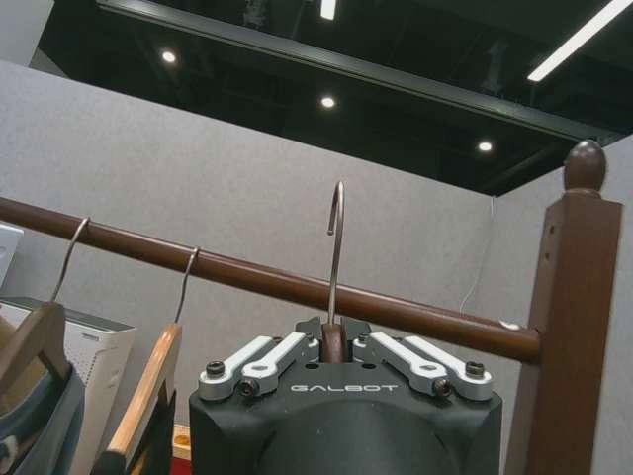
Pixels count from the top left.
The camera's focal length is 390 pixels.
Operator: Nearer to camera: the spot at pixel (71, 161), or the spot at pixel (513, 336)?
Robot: spot at pixel (513, 336)
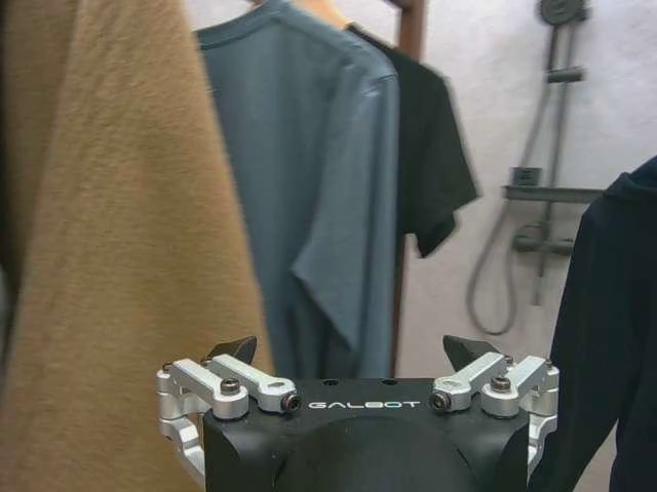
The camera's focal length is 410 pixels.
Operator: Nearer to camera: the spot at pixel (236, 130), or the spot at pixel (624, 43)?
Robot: spot at pixel (236, 130)
